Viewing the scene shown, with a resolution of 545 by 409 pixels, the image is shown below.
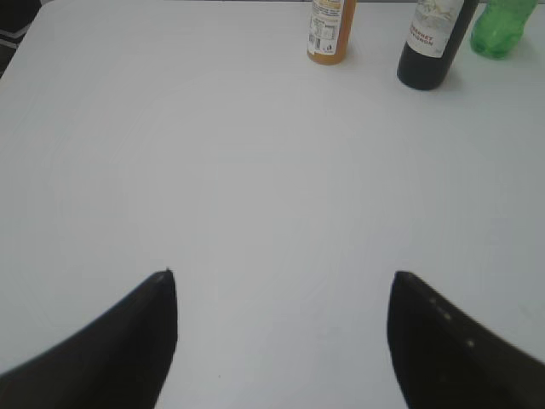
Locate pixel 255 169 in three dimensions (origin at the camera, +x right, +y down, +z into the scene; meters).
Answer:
(-0.020, -0.023, 0.431)

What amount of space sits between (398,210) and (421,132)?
0.12 metres

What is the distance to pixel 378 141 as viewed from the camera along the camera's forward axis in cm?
46.3

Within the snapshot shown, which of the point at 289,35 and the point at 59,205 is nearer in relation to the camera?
the point at 59,205

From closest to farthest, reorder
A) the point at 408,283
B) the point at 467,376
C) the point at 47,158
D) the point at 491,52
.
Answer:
1. the point at 467,376
2. the point at 408,283
3. the point at 47,158
4. the point at 491,52

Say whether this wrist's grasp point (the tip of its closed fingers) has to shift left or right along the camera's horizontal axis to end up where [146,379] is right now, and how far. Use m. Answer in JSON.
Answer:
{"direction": "left", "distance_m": 0.032}

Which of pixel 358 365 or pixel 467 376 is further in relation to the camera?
pixel 358 365

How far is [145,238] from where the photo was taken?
1.217 ft

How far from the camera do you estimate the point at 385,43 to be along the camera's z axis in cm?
59.6

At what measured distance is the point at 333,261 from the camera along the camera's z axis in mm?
364

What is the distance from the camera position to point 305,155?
1.467 feet

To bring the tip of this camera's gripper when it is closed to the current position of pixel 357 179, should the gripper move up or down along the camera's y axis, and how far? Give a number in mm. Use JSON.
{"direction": "up", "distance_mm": 46}

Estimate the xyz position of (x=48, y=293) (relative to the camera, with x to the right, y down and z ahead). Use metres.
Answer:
(-0.178, 0.080, 0.332)

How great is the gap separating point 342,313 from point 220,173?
18.3cm

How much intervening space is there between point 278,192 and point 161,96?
0.637 ft

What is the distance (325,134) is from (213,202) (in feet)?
0.51

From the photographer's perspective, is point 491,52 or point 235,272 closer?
point 235,272

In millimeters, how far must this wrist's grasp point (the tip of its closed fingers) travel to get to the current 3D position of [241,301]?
227

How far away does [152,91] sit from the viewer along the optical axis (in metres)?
0.49

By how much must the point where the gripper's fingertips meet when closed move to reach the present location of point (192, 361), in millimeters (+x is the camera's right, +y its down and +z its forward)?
(-62, 91, 187)

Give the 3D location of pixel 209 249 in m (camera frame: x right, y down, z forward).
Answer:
(-0.058, 0.050, 0.367)

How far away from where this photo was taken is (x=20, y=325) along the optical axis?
1.033 feet

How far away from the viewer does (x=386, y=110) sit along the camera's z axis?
500 millimetres

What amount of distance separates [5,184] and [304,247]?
0.28 m

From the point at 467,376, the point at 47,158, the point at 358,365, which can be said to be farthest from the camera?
the point at 47,158

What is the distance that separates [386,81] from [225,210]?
0.29 meters

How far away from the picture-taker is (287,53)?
56.8 cm
